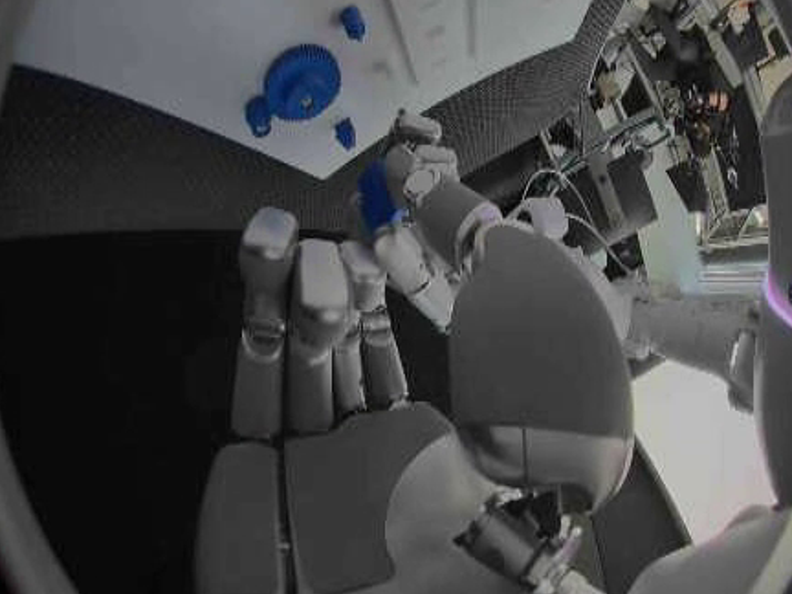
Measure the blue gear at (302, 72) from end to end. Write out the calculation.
Physical size ≈ 4.8 cm
Edge pixels: (302, 44), (302, 120)
Size in the image = 120 − 44 = 76 px
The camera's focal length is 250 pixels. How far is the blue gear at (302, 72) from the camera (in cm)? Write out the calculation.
Distance from the camera = focal length × physical size / size in the image = 250 × 4.8 / 76 = 15.8 cm
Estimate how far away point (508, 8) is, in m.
0.169
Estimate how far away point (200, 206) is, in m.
0.227
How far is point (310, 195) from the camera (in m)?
0.369
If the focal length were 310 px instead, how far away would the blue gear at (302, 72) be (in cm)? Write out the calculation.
Distance from the camera = focal length × physical size / size in the image = 310 × 4.8 / 76 = 19.6 cm
